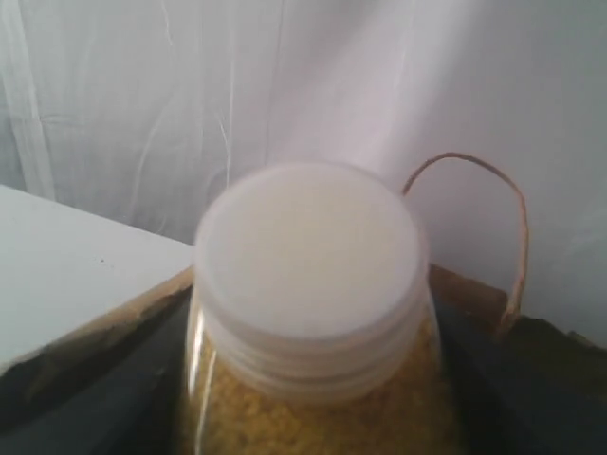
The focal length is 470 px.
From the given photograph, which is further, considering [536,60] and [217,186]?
[217,186]

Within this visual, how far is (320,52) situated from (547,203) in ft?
0.977

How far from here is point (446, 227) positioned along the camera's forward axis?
569 millimetres

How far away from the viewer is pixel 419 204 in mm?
562

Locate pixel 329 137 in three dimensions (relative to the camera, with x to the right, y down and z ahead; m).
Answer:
(0.021, -0.087, 0.528)

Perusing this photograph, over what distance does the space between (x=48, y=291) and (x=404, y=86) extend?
17.01 inches

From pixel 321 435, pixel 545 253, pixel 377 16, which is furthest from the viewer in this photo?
pixel 545 253

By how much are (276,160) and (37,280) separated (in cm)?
29.1

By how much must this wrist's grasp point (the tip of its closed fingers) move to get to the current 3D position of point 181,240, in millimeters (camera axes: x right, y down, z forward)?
(-177, 2, 522)

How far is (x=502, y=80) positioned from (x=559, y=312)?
30.0cm

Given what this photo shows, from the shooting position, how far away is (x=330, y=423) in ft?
0.221

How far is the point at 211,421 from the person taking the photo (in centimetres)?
6.9

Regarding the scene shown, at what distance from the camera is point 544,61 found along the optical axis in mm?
463

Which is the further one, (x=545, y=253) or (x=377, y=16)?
(x=545, y=253)

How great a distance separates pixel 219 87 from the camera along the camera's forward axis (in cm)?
51.9

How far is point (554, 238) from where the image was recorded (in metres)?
0.546

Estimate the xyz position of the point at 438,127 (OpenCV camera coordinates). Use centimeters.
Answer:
(13.8, -9.6, 51.5)

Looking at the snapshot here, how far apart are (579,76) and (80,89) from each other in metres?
0.540

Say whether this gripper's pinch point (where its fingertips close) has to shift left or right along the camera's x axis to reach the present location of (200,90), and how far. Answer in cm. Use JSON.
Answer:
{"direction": "left", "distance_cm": 12.3}

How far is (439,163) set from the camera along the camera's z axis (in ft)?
1.753

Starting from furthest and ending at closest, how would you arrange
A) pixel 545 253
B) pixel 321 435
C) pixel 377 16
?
1. pixel 545 253
2. pixel 377 16
3. pixel 321 435

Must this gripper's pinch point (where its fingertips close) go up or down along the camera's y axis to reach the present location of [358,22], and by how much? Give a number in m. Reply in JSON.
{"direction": "up", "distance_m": 0.222}

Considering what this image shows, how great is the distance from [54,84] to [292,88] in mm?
292

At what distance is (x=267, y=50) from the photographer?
489mm

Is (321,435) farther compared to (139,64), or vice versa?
(139,64)

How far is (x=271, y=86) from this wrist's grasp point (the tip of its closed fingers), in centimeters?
42.6

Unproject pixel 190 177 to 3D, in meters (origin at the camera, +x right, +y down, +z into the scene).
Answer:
(-0.152, -0.047, 0.588)
